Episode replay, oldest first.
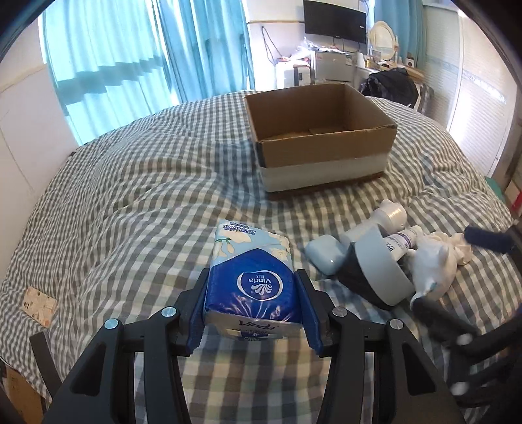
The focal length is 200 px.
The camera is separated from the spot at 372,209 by 249mm.
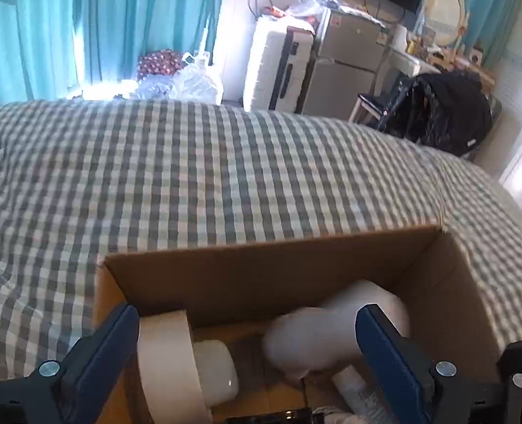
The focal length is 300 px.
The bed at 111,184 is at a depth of 284mm.
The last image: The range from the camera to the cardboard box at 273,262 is 164mm.
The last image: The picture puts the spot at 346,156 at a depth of 379mm.
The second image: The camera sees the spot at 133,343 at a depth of 98mm.
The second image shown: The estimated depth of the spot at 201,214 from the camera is 286mm.
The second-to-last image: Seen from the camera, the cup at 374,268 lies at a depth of 141mm.
